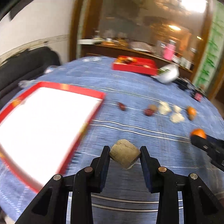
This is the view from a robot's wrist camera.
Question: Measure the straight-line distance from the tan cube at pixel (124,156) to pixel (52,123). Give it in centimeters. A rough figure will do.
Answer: roughly 19 centimeters

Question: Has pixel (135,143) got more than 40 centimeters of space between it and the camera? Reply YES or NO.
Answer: NO

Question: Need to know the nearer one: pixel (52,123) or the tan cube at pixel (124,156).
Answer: the tan cube at pixel (124,156)

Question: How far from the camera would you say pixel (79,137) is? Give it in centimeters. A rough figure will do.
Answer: roughly 17 centimeters

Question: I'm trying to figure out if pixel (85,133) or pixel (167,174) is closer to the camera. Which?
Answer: pixel (167,174)

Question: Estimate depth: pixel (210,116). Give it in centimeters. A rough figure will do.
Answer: roughly 30 centimeters

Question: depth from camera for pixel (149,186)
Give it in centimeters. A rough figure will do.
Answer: roughly 6 centimeters

